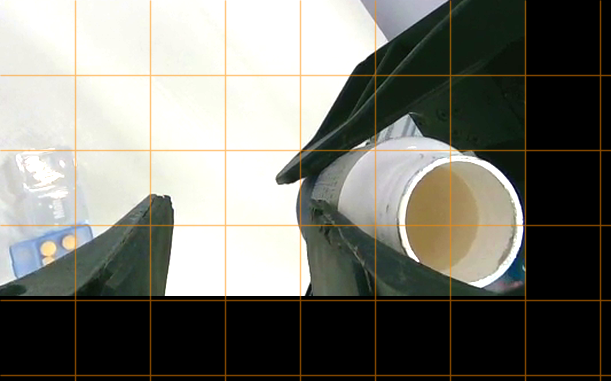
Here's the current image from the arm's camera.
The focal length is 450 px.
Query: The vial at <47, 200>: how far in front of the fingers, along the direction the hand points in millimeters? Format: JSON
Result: {"value_mm": 87}
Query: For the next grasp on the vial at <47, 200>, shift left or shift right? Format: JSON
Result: {"value": "left"}
